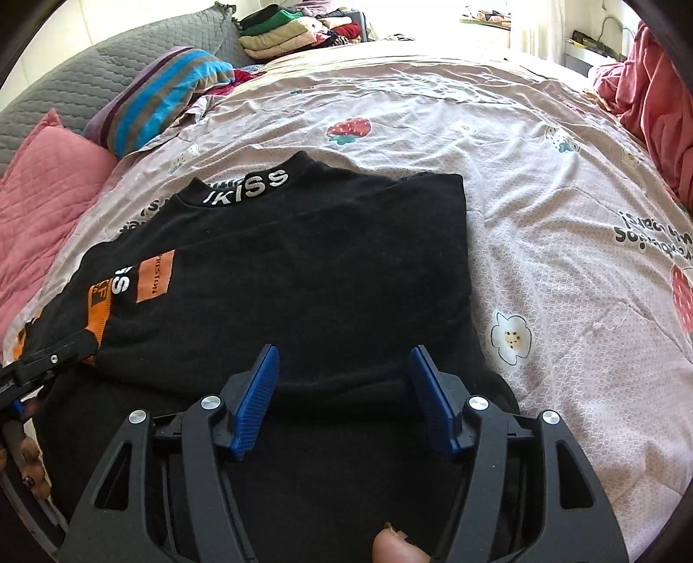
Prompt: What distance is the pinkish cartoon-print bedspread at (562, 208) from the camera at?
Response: 16.8cm.

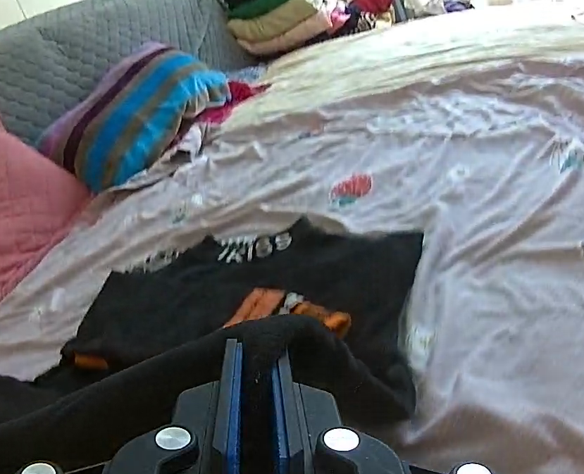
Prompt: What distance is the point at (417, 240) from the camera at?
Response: 40.4cm.

